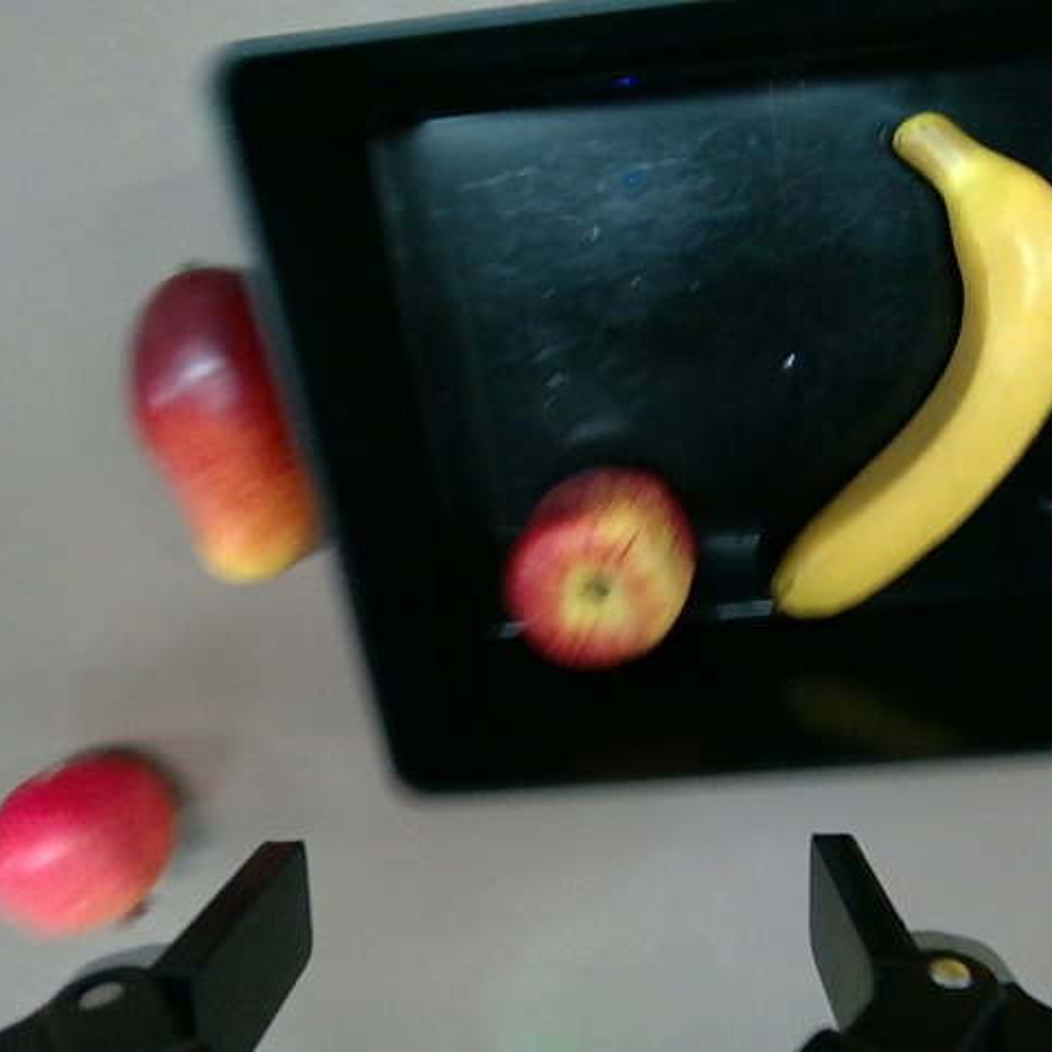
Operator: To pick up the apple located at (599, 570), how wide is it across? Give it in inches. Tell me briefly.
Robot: It measures about 2.5 in.
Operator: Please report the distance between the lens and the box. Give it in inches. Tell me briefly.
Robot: Looks like 12.4 in.
